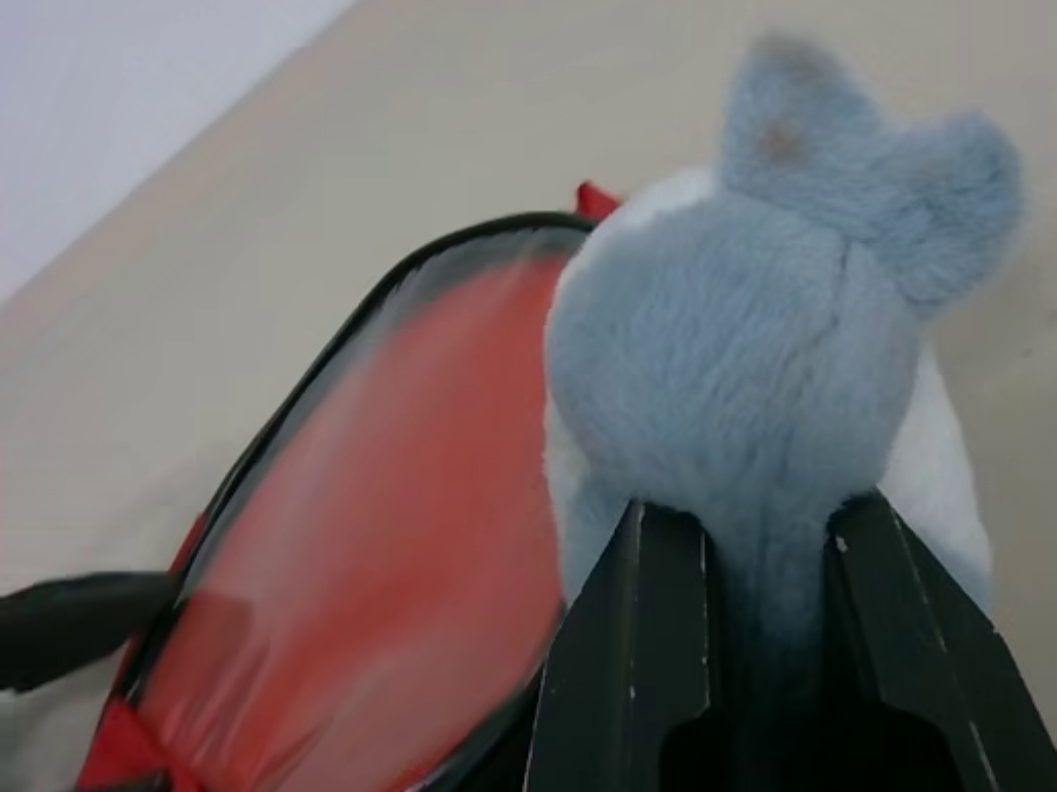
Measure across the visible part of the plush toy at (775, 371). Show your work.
True size ~ 4.6 cm
Edges: (546, 353), (944, 385)
Apparent size = sqrt((944 - 546)**2 + (385 - 353)**2) = 399 px
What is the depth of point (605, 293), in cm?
8.5
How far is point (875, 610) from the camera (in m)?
0.066
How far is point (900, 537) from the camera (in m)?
0.074
